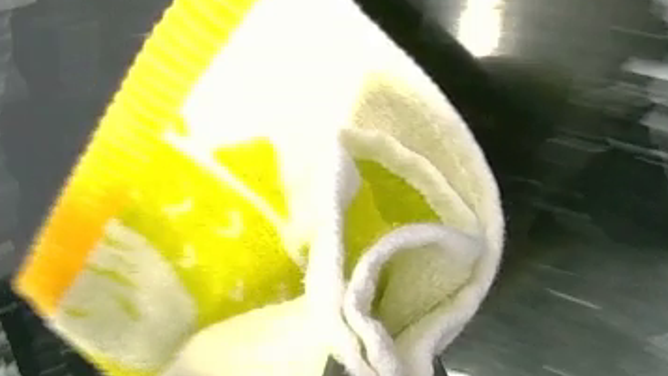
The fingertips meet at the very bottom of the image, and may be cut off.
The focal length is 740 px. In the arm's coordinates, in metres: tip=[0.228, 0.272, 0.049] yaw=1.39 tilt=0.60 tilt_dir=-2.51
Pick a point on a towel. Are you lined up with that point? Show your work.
Towel: at (277, 204)
Where the gripper would land if lowered vertically: (465, 275)
Offset right in the picture ≈ -0.046 m
Offset up in the picture ≈ 0.014 m
Picture right, in the arm's axes = (cos(yaw), sin(yaw)) = (cos(1.39), sin(1.39)) = (0.180, 0.984)
Picture up, in the arm's axes = (-sin(yaw), cos(yaw)) = (-0.984, 0.180)
Move = offset right · picture right + offset up · picture up = -0.046 · (0.180, 0.984) + 0.014 · (-0.984, 0.180) = (-0.022, -0.043) m
Goal = tip + move = (0.228, 0.272) + (-0.022, -0.043) = (0.206, 0.229) m
Length of the move = √((-0.022)² + (-0.043)²) = 0.048 m
Lined up (within 0.02 m)? 0.048 ≥ 0.02, so no
